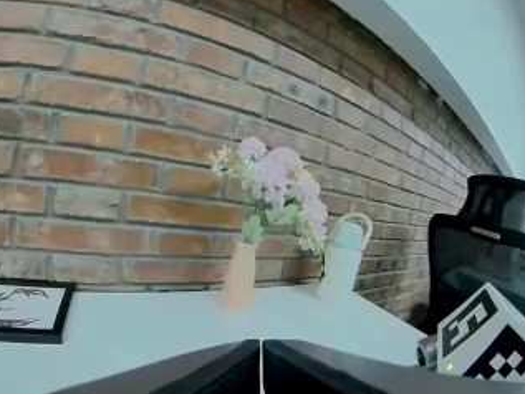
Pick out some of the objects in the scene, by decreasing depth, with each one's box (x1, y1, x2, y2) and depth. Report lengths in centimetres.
white watering can: [318, 212, 373, 301]; 51.8 cm
pink vase: [222, 240, 257, 311]; 43.2 cm
pink flower bouquet: [210, 137, 328, 253]; 33.0 cm

